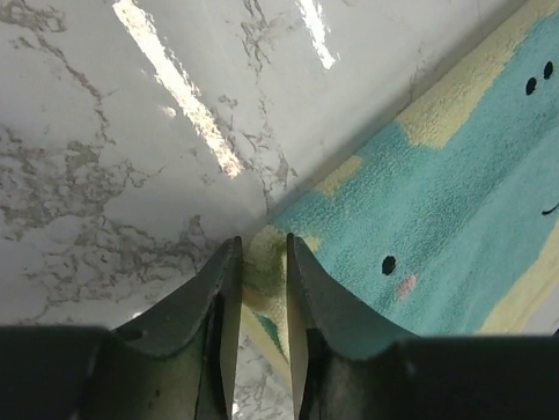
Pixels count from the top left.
- closer one? point (523, 282) / point (478, 256)
- Point (478, 256).
- What's the depth to point (36, 237) (centimetres)?
- Approximately 11.3 cm.
- Guess how far point (324, 240) is from the lens. Measure in centimetres.
- Approximately 16.5 cm.
- Estimate the camera's range to point (441, 234). Measure in centimetres.
- Approximately 21.0 cm.
